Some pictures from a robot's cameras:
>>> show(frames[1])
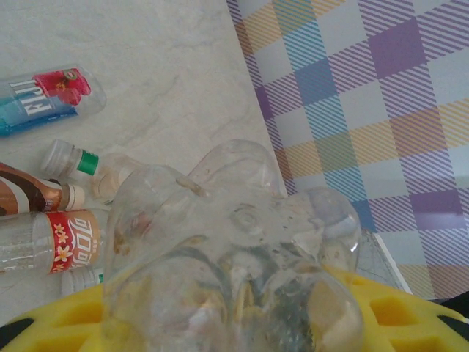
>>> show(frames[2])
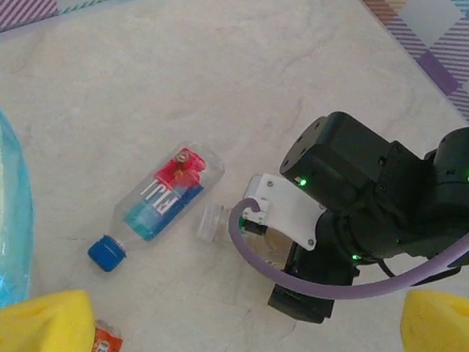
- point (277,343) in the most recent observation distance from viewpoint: 45.4 centimetres
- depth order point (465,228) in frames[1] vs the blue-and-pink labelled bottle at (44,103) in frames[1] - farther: point (465,228) in frames[1]
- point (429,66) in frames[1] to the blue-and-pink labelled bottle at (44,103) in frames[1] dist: 64.7 centimetres
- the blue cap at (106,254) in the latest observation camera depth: 40.1 centimetres
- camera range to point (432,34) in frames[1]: 53.5 centimetres
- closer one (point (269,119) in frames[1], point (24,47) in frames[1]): point (24,47) in frames[1]
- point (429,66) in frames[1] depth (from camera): 55.1 centimetres
